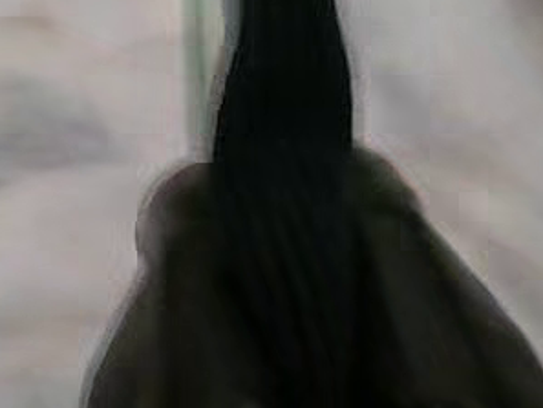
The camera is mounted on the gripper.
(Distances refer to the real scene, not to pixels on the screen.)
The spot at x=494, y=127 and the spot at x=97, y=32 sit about 0.49 m from each other.
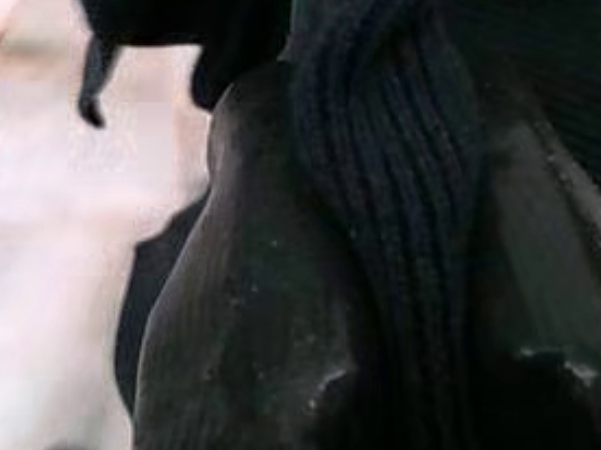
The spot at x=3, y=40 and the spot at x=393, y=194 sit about 1.08 m from each other.
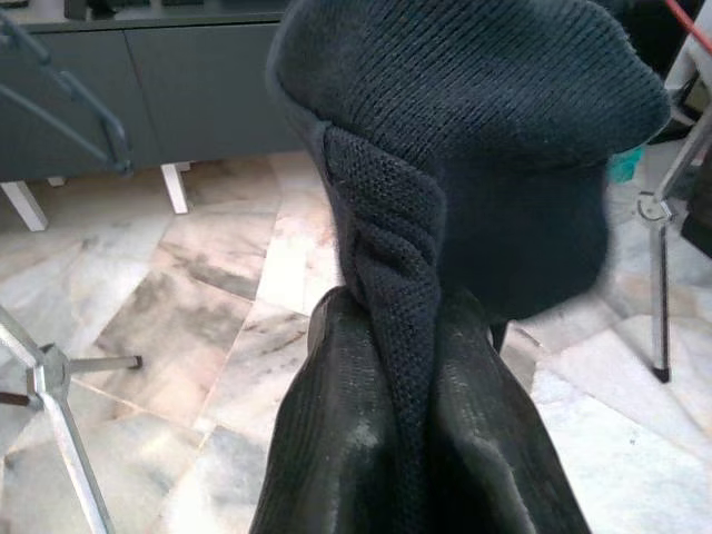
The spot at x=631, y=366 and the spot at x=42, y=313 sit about 1.33 m from each other.
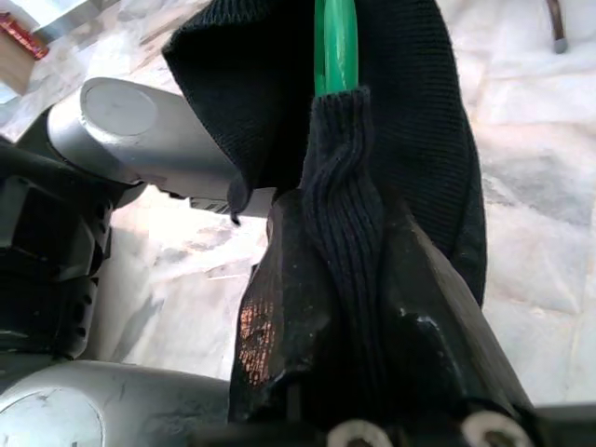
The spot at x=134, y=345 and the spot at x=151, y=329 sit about 0.06 m from each other.
